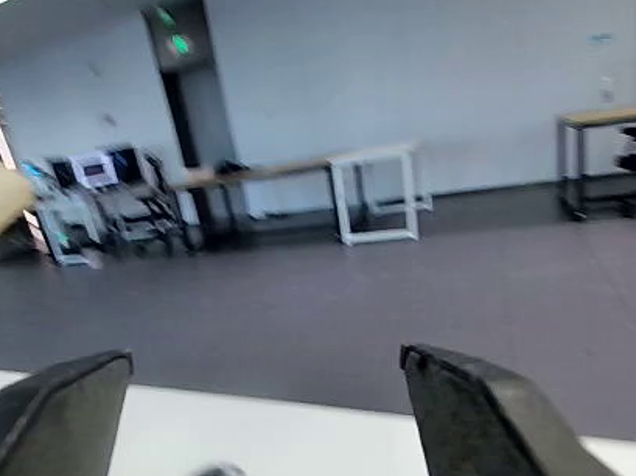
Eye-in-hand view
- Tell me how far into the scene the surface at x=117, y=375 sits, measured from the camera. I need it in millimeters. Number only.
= 88
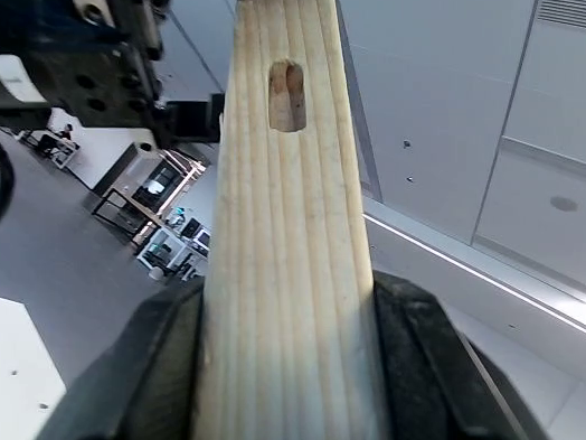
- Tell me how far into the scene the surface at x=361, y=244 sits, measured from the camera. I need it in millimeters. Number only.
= 88
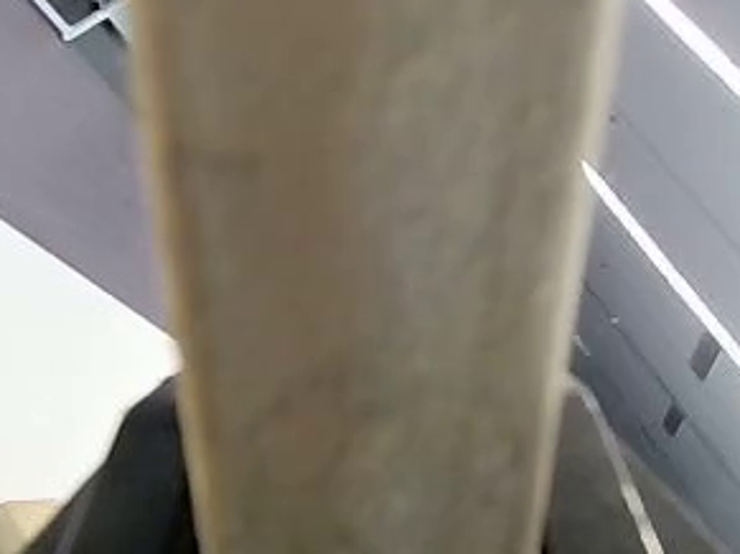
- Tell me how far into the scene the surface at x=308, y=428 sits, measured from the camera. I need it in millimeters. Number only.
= 52
